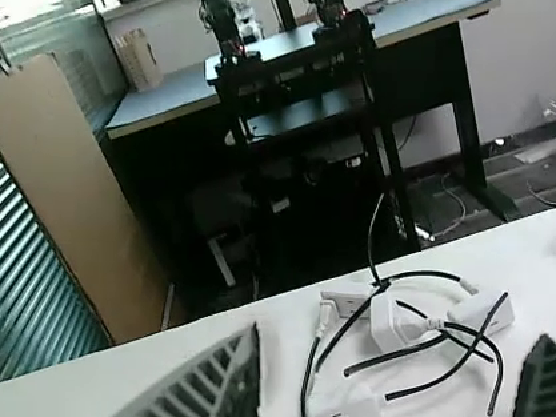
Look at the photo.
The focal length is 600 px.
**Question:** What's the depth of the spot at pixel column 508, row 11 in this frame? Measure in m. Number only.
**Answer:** 2.03

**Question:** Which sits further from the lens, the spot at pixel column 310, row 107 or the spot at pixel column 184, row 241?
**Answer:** spot at pixel column 184, row 241

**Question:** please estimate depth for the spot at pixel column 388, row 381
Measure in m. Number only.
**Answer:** 0.45

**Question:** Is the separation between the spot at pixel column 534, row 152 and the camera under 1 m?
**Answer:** No

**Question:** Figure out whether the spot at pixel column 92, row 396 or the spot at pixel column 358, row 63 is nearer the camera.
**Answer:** spot at pixel column 92, row 396

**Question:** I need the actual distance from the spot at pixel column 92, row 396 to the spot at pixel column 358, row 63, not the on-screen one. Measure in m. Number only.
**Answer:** 1.06

